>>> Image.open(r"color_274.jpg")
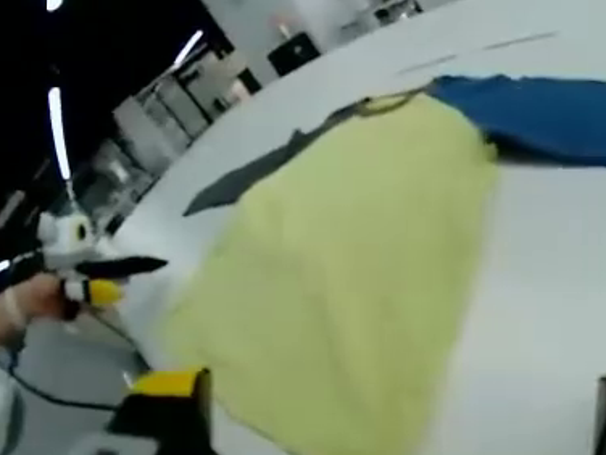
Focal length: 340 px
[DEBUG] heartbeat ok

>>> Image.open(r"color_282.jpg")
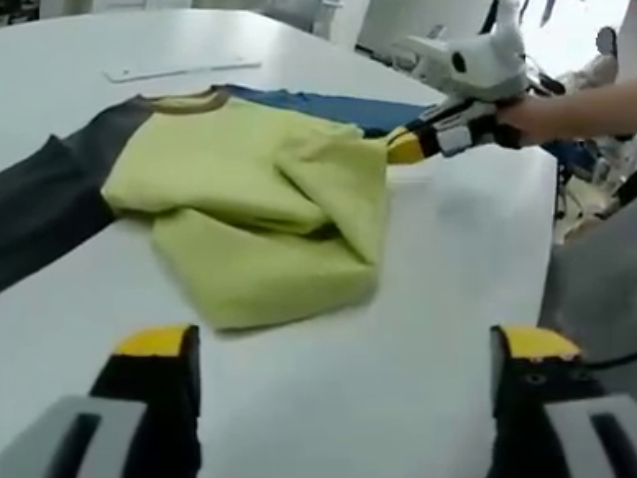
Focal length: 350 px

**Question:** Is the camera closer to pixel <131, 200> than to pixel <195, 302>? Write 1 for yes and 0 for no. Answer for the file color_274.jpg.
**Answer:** 0

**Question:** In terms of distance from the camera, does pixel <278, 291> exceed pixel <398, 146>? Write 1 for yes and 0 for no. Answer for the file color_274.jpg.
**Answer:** 0

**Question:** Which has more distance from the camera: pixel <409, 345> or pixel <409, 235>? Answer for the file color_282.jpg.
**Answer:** Pixel <409, 235>

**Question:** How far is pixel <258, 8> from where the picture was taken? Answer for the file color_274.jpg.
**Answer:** 263.5 centimeters

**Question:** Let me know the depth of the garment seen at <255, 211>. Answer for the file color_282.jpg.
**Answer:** 24.7 centimeters

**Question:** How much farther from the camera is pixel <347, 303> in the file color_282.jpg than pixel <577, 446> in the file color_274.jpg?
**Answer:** 15.9 centimeters

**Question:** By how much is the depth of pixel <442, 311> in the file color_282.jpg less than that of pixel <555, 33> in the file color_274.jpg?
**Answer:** 6.4 centimeters

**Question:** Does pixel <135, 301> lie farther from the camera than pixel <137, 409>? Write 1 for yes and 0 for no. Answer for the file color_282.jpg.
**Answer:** 1

